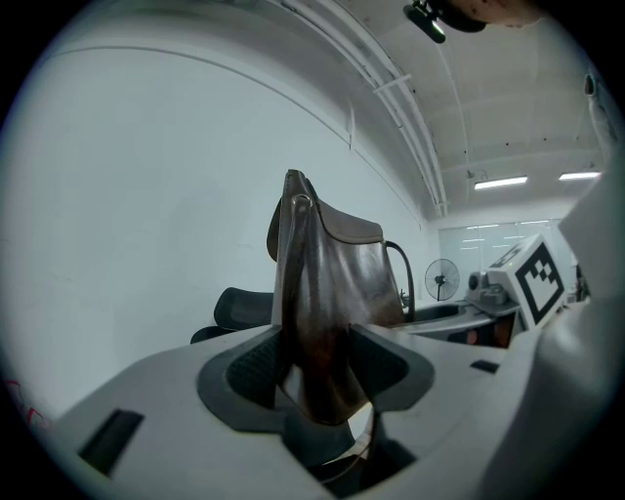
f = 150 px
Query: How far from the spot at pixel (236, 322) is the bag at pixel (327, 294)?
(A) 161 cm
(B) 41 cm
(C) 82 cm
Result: (B) 41 cm
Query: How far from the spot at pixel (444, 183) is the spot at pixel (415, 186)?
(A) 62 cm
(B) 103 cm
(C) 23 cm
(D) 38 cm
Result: (A) 62 cm
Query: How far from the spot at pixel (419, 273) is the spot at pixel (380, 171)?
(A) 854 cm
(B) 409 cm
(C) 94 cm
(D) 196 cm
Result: (D) 196 cm
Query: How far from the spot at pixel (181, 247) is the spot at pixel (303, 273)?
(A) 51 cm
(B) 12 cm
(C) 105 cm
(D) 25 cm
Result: (A) 51 cm
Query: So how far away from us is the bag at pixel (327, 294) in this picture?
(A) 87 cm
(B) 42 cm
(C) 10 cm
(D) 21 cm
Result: (C) 10 cm
